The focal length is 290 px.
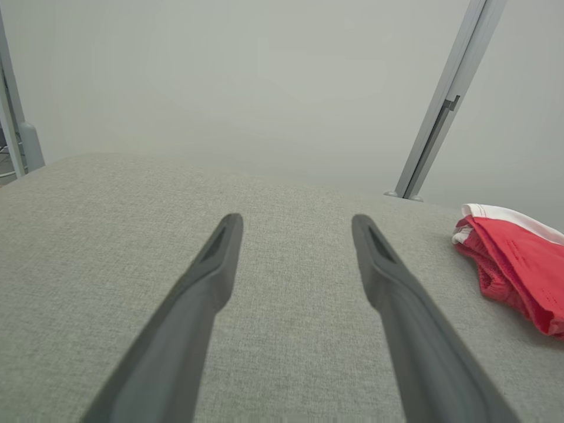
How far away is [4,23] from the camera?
0.646 m

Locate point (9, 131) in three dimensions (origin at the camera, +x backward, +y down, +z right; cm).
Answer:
(-79.7, -21.6, -73.3)

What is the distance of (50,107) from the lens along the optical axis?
746 millimetres

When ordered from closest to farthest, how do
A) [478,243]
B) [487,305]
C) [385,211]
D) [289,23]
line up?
1. [487,305]
2. [478,243]
3. [385,211]
4. [289,23]

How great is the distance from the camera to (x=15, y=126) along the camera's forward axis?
2.616ft

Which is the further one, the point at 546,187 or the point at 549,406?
the point at 546,187

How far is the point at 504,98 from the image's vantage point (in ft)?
1.932

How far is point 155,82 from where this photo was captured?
677 mm

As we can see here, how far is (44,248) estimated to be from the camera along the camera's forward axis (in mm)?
255

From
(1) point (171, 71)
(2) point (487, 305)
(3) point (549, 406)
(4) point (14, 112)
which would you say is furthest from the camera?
(4) point (14, 112)

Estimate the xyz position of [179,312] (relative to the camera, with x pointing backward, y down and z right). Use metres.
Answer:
(-0.069, 0.023, -0.024)

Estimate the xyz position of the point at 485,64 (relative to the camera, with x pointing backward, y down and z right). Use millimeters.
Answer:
(-560, -315, 433)

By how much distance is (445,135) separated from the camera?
0.652 metres

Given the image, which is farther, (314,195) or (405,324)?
(314,195)

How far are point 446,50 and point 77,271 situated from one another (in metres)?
0.709

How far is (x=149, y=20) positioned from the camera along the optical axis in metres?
0.608

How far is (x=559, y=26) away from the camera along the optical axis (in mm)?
500

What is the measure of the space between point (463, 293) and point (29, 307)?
354 millimetres

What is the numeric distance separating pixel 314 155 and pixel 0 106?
2.685 ft

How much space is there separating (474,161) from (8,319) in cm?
83.9

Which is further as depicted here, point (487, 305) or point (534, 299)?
point (487, 305)

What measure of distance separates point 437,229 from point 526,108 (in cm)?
49.3

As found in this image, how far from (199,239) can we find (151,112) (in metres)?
0.562
